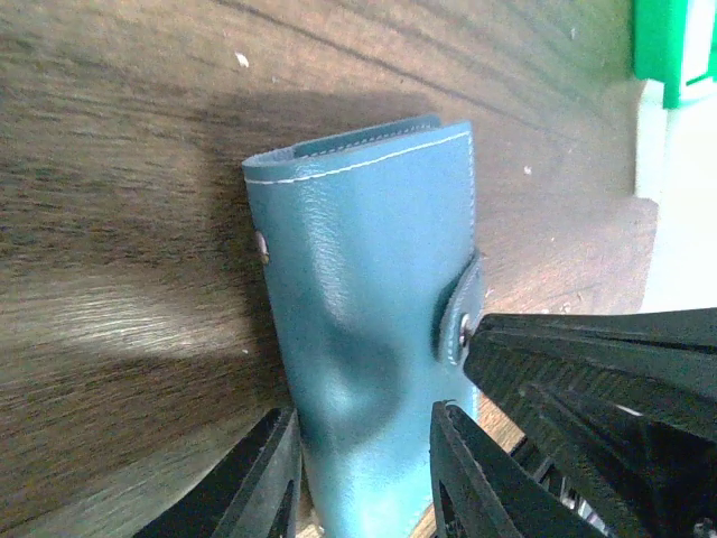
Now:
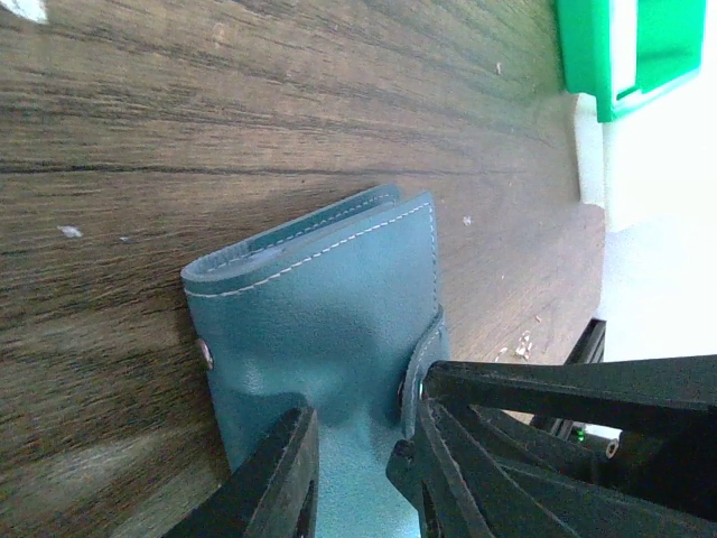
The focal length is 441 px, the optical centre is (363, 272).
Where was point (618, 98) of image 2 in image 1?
[688, 84]
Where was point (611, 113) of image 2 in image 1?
[677, 100]
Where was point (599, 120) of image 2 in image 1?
[665, 106]
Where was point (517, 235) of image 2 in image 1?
[570, 204]
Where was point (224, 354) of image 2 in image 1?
moved
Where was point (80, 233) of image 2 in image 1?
[247, 64]
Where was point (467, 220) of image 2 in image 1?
[528, 170]
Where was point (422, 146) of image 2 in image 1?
[498, 85]
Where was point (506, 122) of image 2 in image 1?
[573, 89]
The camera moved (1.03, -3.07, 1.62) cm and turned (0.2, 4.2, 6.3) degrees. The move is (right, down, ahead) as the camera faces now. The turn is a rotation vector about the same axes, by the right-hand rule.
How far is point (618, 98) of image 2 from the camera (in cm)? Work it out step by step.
Same point in image 1: (688, 84)
Lens distortion: small
With the camera's turn undone = (688, 84) rotated by (-0.2, -4.2, -6.3) degrees = (619, 64)
Disparity in y = 64 - 98 = -34 px
Pixels from centre = 64 - 272 = -208 px
Depth = (focal length * move down - pixels from centre * move ahead) / disparity = (441 * (-3.07) - (-208) * 1.62) / (-34) = (-1353.87 - (-336.96)) / (-34) = -1016.91 / (-34) = 29.9 cm
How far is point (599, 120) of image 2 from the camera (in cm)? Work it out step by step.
Same point in image 1: (665, 106)
Lens distortion: small
With the camera's turn undone = (665, 106) rotated by (-0.2, -4.2, -6.3) degrees = (601, 86)
Disparity in y = 86 - 120 = -34 px
Pixels from centre = 86 - 272 = -186 px
Depth = (focal length * move down - pixels from centre * move ahead) / disparity = (441 * (-3.07) - (-186) * 1.62) / (-34) = (-1353.87 - (-301.32)) / (-34) = -1052.55 / (-34) = 31.0 cm
